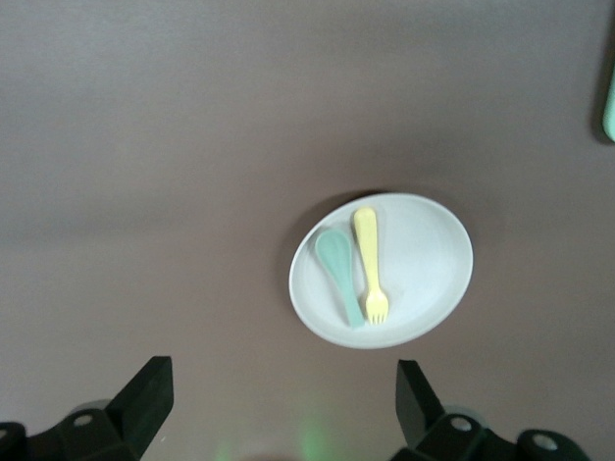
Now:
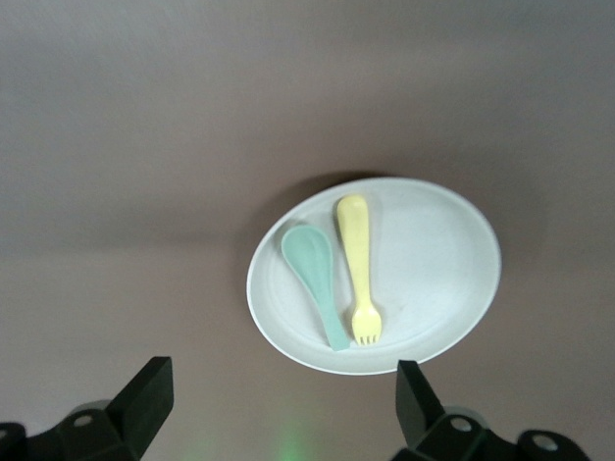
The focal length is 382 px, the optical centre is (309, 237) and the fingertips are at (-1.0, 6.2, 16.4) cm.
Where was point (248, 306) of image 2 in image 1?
[290, 295]
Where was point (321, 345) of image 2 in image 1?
[342, 325]
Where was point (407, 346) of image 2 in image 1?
[408, 323]
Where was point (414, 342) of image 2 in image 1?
[414, 319]
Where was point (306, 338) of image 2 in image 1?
[330, 319]
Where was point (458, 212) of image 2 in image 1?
[440, 216]
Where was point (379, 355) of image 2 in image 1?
[387, 331]
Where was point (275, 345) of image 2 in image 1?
[308, 326]
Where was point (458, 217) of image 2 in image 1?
[440, 219]
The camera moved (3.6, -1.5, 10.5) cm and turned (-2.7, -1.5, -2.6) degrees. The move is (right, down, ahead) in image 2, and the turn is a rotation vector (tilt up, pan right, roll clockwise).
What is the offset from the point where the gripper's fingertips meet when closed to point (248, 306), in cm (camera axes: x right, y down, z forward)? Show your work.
Same point in image 1: (290, 295)
Lens distortion: small
With the camera's turn undone = (290, 295) rotated by (2.7, 1.5, 2.6) degrees = (298, 276)
Disparity in x = 298 - 248 = 50 px
Pixels from centre = 298 - 309 = -11 px
Depth = (focal length * move right - pixels from centre * move ahead) / disparity = (382 * 3.6 - (-11) * 10.5) / 50 = (1375.2 - (-115.5)) / 50 = 1490.7 / 50 = 29.8 cm
Right of the camera = (x - centre x) * depth / focal length = (248 - 309) * 29.8 / 382 = -4.8 cm
Down from the camera = (y - centre y) * depth / focal length = (306 - 237) * 29.8 / 382 = 5.4 cm
Offset = (right, down, depth) - fingertips = (-4.8, 5.4, 29.8) - (-1.0, 6.2, 16.4) = (-3.8, -0.8, 13.4) cm
Between the fingers? no
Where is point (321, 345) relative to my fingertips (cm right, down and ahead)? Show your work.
Same point in image 1: (342, 325)
Lens distortion: small
With the camera's turn undone = (342, 325) rotated by (2.7, 1.5, 2.6) degrees = (348, 308)
Disparity in y = 308 - 345 = -37 px
Pixels from centre = 308 - 237 = 71 px
Depth = (focal length * move down - pixels from centre * move ahead) / disparity = (382 * (-1.5) - 71 * 10.5) / (-37) = (-573 - 745.5) / (-37) = -1318.5 / (-37) = 35.6 cm
Right of the camera = (x - centre x) * depth / focal length = (321 - 309) * 35.6 / 382 = 1.1 cm
Down from the camera = (y - centre y) * depth / focal length = (345 - 237) * 35.6 / 382 = 10.1 cm
Offset = (right, down, depth) - fingertips = (1.1, 10.1, 35.6) - (-1.0, 6.2, 16.4) = (2.1, 3.9, 19.2) cm
Between the fingers? no
